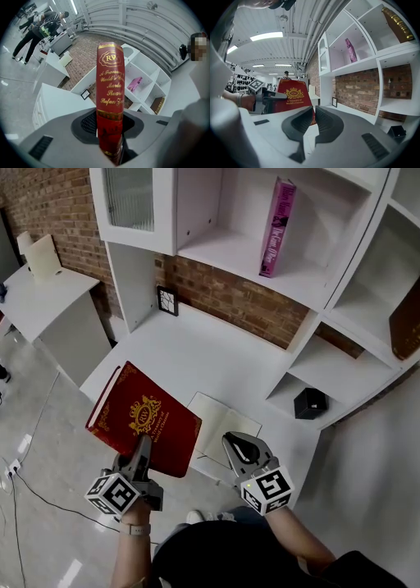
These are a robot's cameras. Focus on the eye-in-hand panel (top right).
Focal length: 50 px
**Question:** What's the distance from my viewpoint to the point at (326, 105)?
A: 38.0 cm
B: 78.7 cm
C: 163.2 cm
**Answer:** B

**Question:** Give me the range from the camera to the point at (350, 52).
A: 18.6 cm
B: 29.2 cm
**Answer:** B

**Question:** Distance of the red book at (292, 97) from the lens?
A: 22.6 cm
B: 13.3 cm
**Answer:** A

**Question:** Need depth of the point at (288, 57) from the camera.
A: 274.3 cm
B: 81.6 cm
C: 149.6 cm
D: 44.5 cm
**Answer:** A

